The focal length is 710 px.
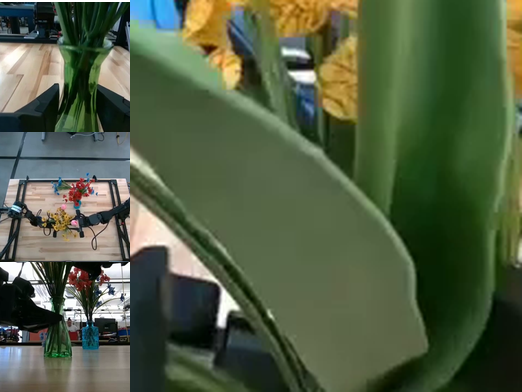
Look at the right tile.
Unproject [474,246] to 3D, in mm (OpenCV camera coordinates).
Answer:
(17, 6, 87)

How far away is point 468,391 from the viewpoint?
10.4 centimetres

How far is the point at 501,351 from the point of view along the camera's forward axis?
93 millimetres

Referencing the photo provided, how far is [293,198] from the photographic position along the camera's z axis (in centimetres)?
6.6

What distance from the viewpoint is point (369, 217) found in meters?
0.070

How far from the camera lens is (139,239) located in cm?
45.3

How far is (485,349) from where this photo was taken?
0.318 feet

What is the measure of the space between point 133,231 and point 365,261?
0.405 m

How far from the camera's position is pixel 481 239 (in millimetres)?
86

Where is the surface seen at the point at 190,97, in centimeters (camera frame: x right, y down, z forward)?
(-1.1, -0.8, 5.5)

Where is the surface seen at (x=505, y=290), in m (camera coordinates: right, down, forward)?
(0.022, 0.012, 0.093)

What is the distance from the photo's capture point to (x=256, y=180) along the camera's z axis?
0.208 ft

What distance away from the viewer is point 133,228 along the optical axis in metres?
0.461
